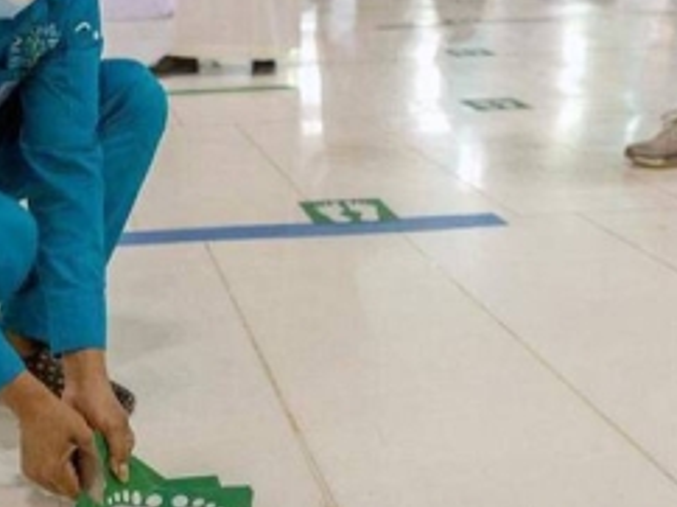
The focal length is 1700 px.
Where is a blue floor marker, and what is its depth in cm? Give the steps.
Pixel: (309, 231)
Endpoints: (121, 239), (504, 222)
Size in the image = sqrt((504 - 121)^2 + (239 - 222)^2) = 383 px
Physical size: about 79.0 cm
Depth = focal length * physical size / size in the image = 1700 * 79.0 / 383 = 350.7 cm
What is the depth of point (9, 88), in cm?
242.3
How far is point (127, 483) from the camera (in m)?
2.171
